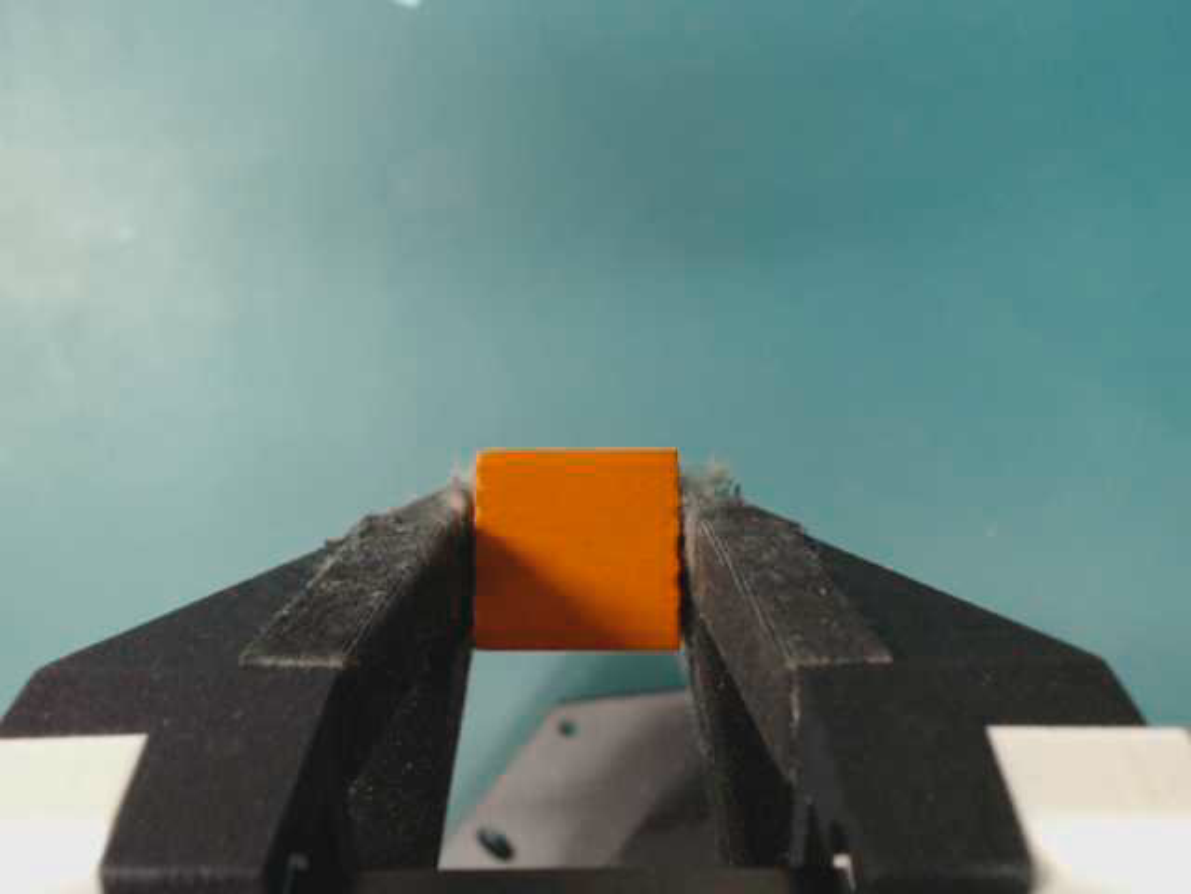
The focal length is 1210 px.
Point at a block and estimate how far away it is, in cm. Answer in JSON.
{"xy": [574, 544], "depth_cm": 14.1}
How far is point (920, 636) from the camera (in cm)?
9.5
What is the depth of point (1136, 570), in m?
0.358
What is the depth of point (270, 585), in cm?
11.2
